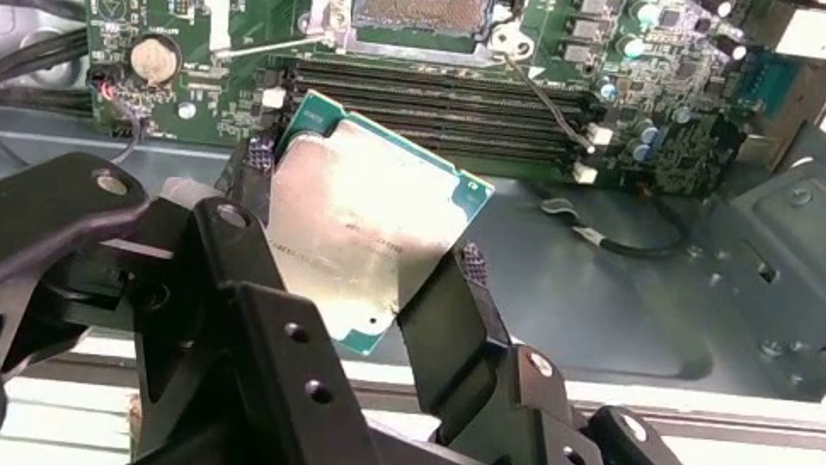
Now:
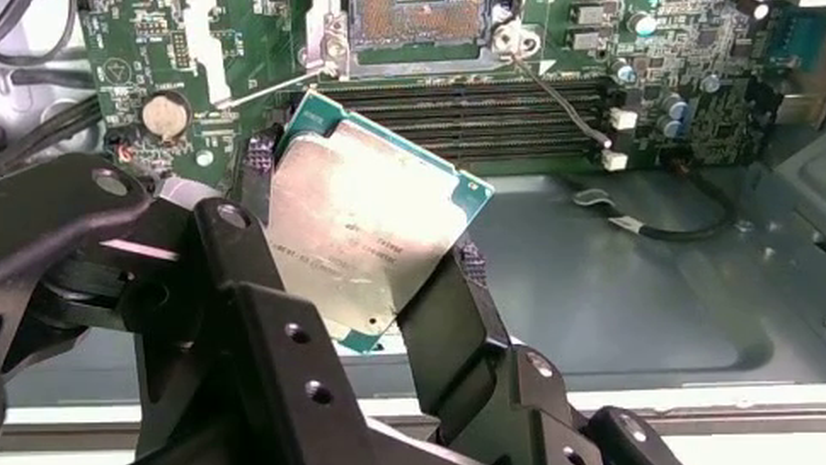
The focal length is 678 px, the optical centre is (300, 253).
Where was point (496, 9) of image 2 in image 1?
[498, 7]
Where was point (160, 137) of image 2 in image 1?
[146, 81]
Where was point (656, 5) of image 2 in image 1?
[646, 31]
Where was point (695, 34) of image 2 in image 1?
[676, 65]
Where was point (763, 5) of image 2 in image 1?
[742, 47]
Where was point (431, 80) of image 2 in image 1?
[424, 68]
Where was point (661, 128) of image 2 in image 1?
[631, 150]
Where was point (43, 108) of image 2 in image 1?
[25, 33]
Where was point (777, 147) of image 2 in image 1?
[732, 183]
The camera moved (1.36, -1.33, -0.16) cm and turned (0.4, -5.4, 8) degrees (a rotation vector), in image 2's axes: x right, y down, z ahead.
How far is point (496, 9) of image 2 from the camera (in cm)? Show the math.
In image 1: (498, 7)
Lens distortion: small
Without the rotation = (498, 7) rotated by (-0.4, 5.4, -8) degrees = (531, -25)
Parallax in x = 531 - 496 = 35 px
Pixels from centre = 531 - 300 = 231 px
Depth = (focal length * move right - pixels from centre * move ahead) / parallax = (678 * 1.36 - 231 * (-0.16)) / 35 = (922.08 - (-36.96)) / 35 = 959.04 / 35 = 27.4 cm
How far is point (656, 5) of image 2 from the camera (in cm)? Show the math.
In image 1: (646, 31)
Lens distortion: small
Without the rotation = (646, 31) rotated by (-0.4, 5.4, -8) degrees = (693, -28)
Parallax in x = 693 - 656 = 37 px
Pixels from centre = 693 - 300 = 393 px
Depth = (focal length * move right - pixels from centre * move ahead) / parallax = (678 * 1.36 - 393 * (-0.16)) / 37 = (922.08 - (-62.88)) / 37 = 984.96 / 37 = 26.6 cm
